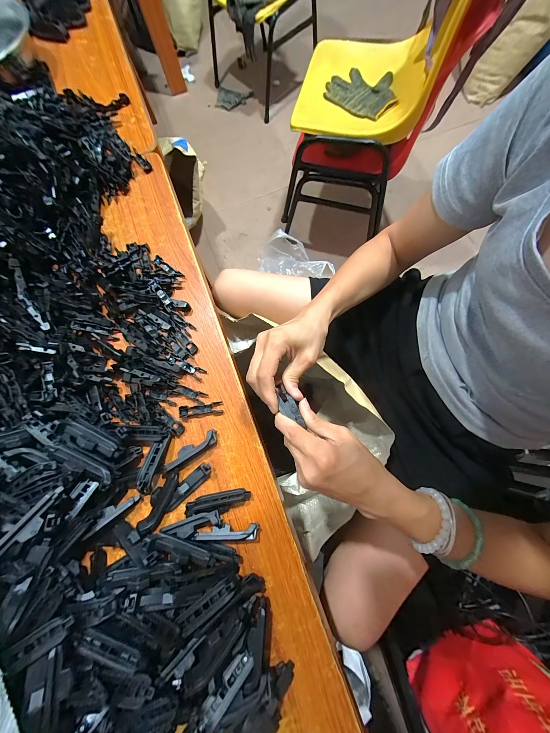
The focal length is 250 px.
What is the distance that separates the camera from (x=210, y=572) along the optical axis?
0.26 meters

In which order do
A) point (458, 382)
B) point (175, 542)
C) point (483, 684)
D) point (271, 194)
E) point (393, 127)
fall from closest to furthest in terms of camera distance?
point (175, 542), point (458, 382), point (483, 684), point (393, 127), point (271, 194)

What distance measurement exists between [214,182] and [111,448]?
1.29m

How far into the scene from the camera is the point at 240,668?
25.0 centimetres

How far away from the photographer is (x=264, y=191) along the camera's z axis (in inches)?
44.95

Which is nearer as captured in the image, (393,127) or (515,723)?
(515,723)

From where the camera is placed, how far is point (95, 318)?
33.3cm

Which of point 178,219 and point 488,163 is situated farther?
point 178,219

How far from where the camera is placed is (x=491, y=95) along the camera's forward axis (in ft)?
4.11

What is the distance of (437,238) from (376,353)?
180 millimetres

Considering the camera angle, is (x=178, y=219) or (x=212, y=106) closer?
(x=178, y=219)

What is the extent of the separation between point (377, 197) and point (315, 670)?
1.03m

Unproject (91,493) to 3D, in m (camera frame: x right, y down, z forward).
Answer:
(-0.201, 0.139, 0.276)

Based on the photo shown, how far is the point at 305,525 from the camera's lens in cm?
41.4

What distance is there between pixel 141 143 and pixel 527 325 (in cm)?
58.5

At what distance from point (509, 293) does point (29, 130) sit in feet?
1.89

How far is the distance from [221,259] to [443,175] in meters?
0.94

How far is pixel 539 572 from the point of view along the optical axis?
21.9 cm

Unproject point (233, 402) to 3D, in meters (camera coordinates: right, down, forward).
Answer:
(-0.052, 0.046, 0.320)

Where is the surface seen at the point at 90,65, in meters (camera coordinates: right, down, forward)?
(-0.347, -0.568, 0.475)

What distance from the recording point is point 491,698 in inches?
15.11

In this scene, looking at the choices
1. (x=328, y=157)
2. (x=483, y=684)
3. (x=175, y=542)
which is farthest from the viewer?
(x=328, y=157)

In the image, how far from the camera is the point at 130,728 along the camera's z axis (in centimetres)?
21.8
